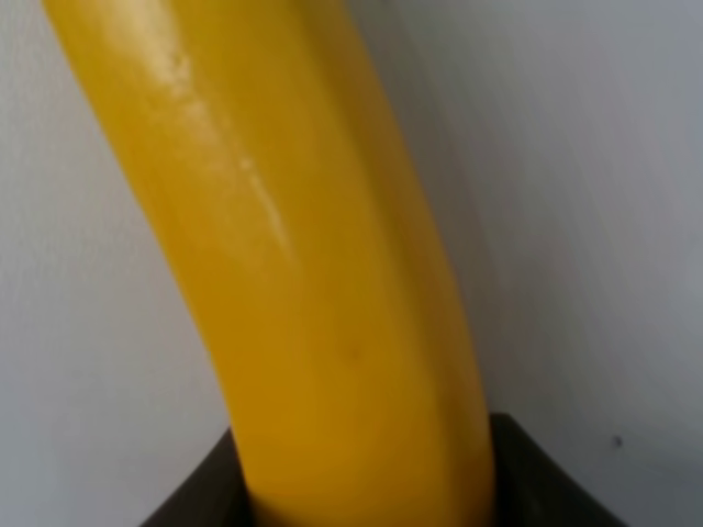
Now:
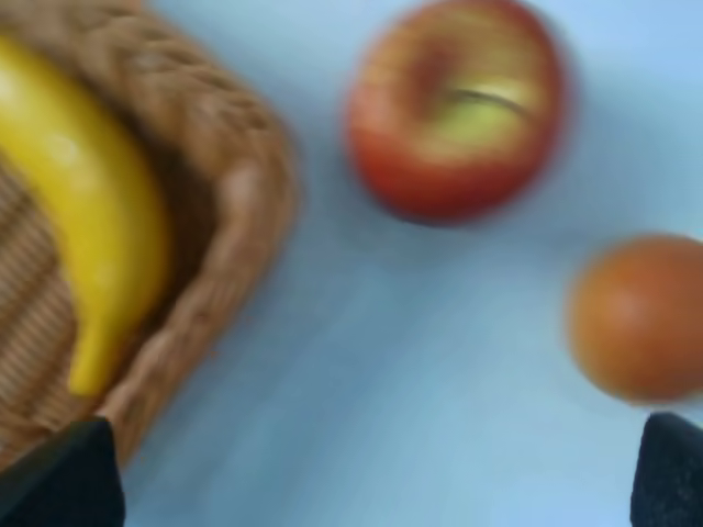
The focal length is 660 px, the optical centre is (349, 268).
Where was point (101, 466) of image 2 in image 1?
on the gripper
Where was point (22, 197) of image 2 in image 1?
out of view
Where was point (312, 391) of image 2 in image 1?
out of view
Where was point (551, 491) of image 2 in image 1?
out of view
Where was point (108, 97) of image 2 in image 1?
out of view
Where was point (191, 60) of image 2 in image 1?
out of view
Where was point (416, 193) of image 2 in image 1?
out of view
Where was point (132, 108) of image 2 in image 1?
out of view
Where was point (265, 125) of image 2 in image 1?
out of view
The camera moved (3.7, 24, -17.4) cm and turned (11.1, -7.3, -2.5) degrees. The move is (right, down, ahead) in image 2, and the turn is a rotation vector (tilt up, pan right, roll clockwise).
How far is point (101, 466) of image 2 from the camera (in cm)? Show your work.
Match in image 1: it moves with the camera, so can't triangulate
Estimated depth ≈ 11.2 cm
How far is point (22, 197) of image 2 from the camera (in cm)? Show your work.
Match in image 1: out of view, so can't triangulate
Estimated depth ≈ 28.4 cm
